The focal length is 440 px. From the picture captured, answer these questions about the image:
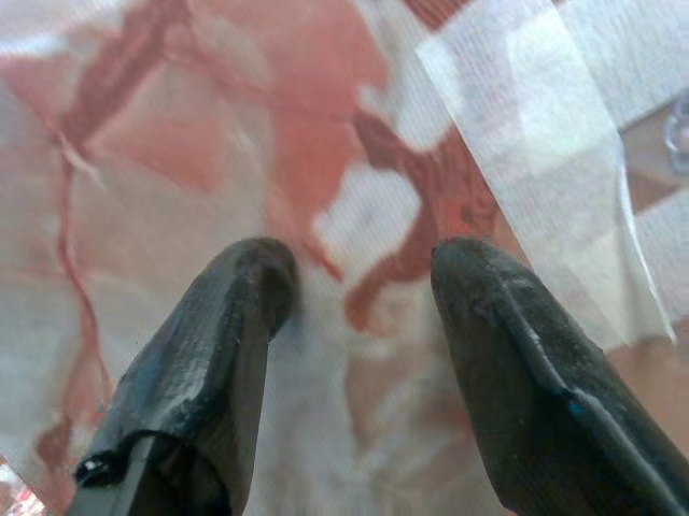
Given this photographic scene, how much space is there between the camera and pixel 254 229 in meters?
0.113

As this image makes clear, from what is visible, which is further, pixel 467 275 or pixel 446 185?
pixel 446 185

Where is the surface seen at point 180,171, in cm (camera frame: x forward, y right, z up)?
(11.1, -4.2, 2.0)

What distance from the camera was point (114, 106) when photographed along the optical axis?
4.25 inches

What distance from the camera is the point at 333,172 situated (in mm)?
112

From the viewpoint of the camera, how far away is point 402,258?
116 millimetres

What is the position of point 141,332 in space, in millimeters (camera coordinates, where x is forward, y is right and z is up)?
(119, -55, -23)

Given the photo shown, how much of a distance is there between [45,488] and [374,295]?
0.379ft

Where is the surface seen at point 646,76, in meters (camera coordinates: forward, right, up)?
(0.109, 0.076, 0.044)

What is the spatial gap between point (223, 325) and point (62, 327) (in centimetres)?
8.2

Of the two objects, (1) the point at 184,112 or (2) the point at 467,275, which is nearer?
(2) the point at 467,275

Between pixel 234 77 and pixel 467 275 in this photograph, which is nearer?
pixel 467 275

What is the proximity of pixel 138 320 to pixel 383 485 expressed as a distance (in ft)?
0.276

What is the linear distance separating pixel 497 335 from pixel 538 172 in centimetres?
6.5

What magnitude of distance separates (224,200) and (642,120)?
0.359ft

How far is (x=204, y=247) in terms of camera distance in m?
0.113

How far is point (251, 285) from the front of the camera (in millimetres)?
77

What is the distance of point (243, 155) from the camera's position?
0.110 metres

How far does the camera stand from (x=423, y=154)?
112 millimetres

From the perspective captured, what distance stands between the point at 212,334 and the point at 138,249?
0.210ft

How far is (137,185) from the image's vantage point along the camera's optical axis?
111 millimetres
